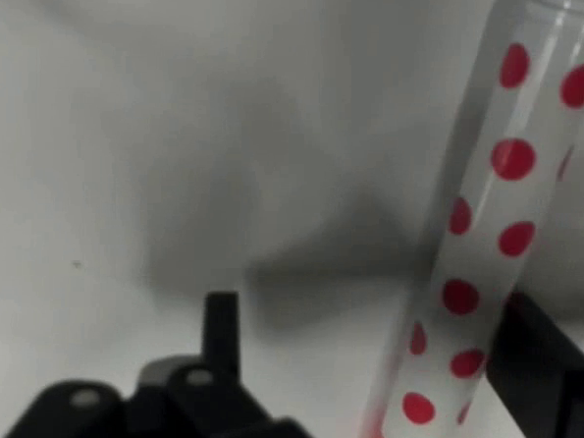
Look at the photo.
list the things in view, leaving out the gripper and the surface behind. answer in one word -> tube
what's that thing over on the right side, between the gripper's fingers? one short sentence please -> it's a shiny, whitish tube-shaped thing with red polka dots.
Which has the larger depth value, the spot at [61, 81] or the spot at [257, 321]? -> the spot at [257, 321]
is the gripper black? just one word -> yes
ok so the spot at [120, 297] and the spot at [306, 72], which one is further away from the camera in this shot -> the spot at [120, 297]
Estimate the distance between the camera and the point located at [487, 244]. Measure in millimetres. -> ~142 mm
